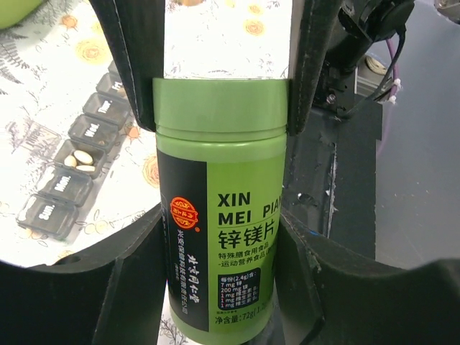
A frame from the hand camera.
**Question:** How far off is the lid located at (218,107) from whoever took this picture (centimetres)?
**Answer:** 8.1 cm.

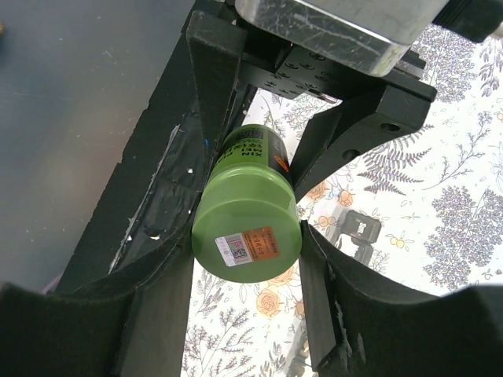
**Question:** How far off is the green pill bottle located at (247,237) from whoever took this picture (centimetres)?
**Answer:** 13.5 cm.

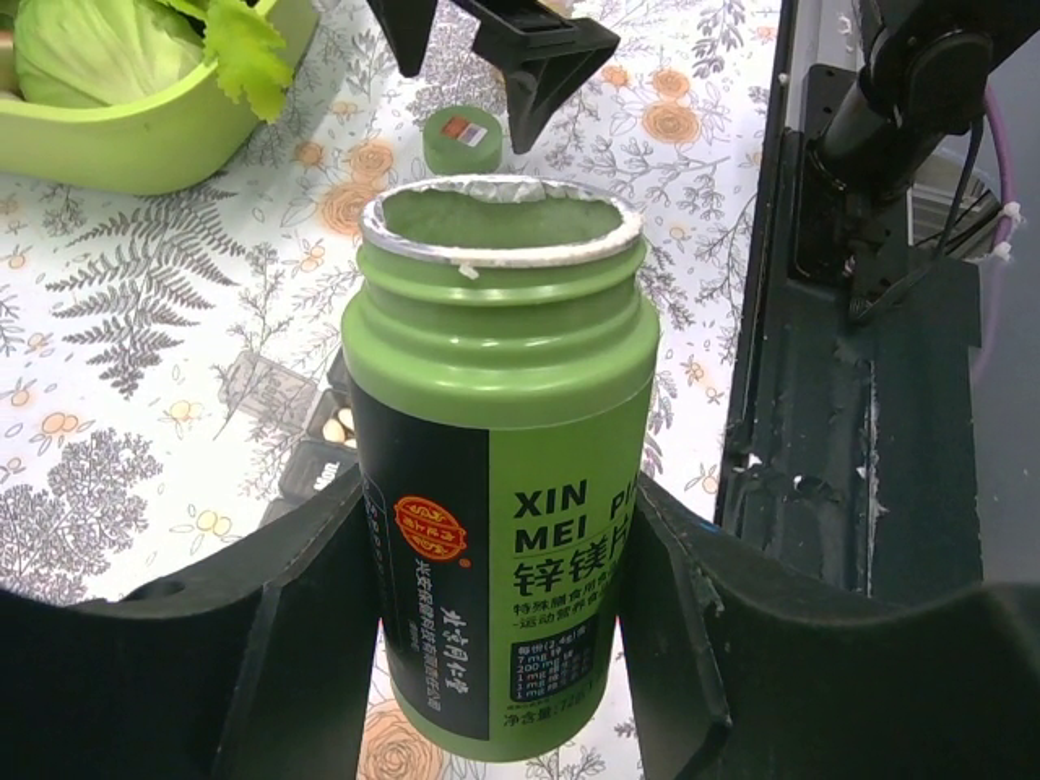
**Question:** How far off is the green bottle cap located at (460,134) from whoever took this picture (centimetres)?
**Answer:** 38.9 cm.

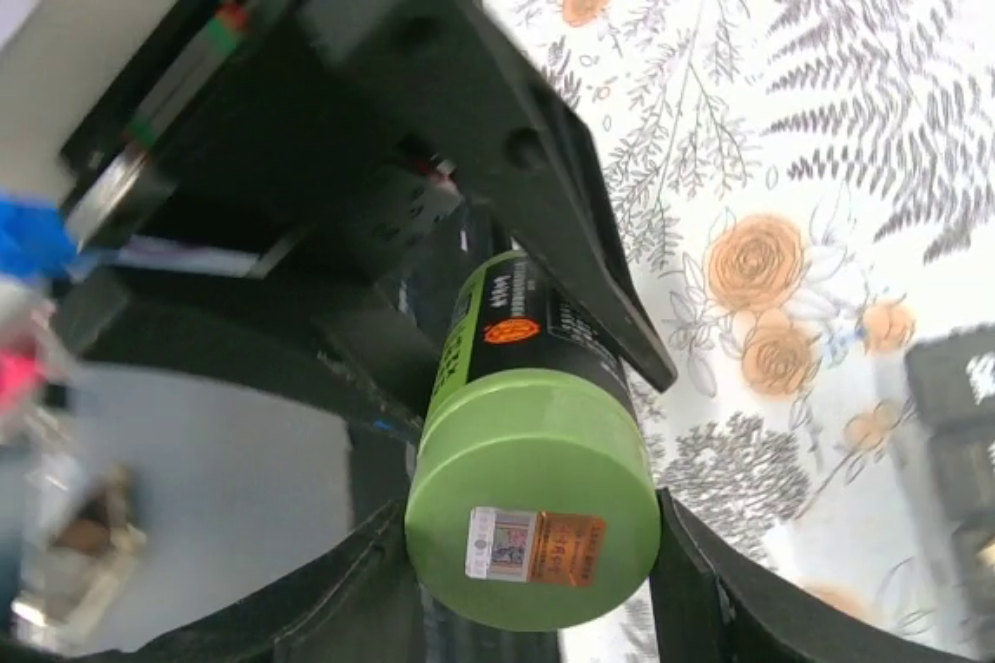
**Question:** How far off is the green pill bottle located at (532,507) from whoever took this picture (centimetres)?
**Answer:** 12.5 cm.

